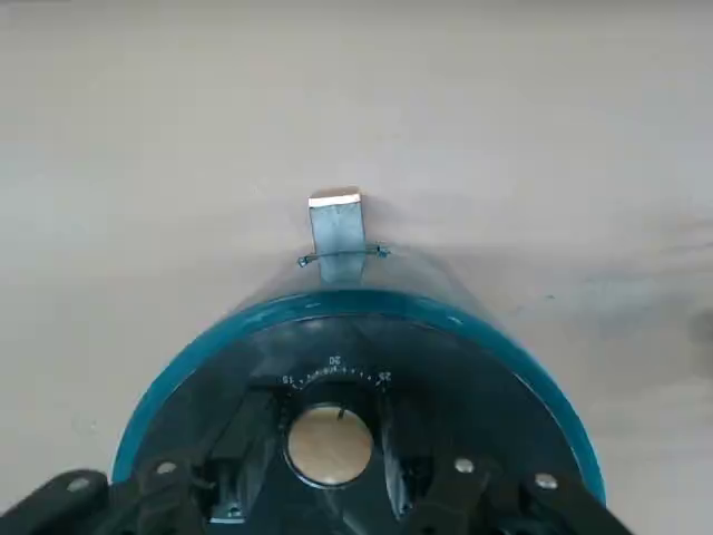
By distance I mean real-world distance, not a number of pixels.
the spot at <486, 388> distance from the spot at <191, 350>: 11.8 cm.
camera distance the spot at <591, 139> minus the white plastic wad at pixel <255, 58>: Not in this picture.
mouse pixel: No mouse visible.
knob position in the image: <331, 447>
